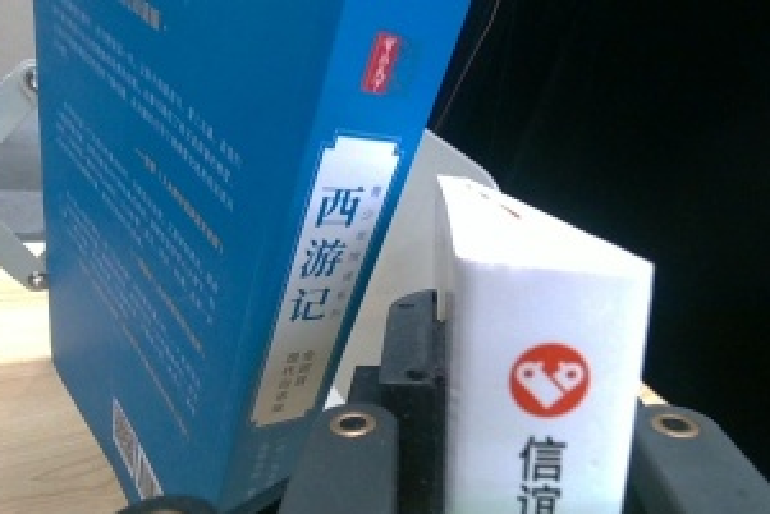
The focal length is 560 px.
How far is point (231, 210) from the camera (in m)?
0.132
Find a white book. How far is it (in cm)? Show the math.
Position in the image: (543, 287)
Edge pixels: (448, 395), (635, 393)
Apparent span = √((635 - 448)² + (395 - 393)²) = 187 px
Real span ≈ 2.0 cm
Distance = focal length × real span / apparent span = 560 × 2.0 / 187 = 6.0 cm
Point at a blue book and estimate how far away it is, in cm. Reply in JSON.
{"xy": [236, 111], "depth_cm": 12.3}
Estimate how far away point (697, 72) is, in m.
1.072
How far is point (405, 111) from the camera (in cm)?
11.7
